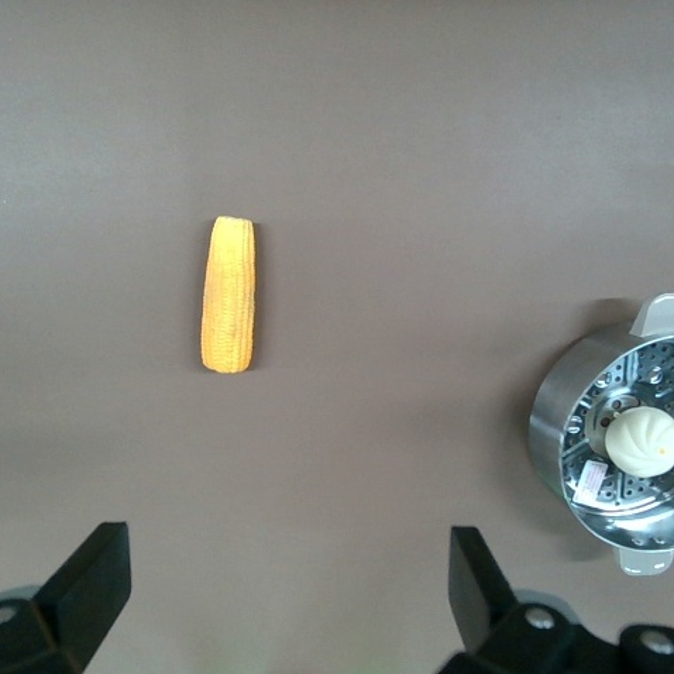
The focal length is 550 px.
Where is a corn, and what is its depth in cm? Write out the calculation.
Location: (229, 306)
Edge pixels: (224, 373), (233, 218)
Size in the image = √((233 − 224)² + (373 − 218)²) = 155 px
Actual size ≈ 15.1 cm
Depth = focal length × actual size / size in the image = 550 × 15.1 / 155 = 53.6 cm
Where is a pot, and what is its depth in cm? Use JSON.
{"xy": [660, 363], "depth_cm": 61.5}
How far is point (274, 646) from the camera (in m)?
0.66
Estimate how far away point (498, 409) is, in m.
0.61
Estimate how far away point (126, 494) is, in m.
0.60
